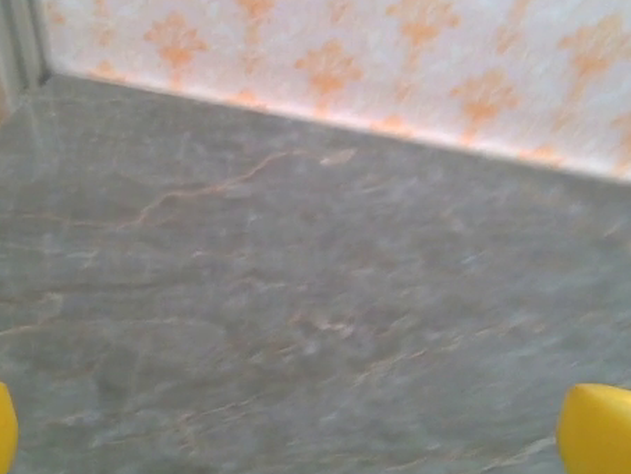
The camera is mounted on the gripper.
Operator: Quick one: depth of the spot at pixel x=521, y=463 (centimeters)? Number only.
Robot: 29.8
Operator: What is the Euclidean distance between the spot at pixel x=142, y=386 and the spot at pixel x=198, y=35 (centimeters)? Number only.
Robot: 32.6
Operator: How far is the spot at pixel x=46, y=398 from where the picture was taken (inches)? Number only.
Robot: 11.0
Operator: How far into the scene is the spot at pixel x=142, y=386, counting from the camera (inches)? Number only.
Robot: 11.5
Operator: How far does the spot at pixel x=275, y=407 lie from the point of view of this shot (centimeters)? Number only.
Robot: 29.8
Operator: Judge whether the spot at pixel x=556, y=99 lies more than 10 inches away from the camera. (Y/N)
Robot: Y.
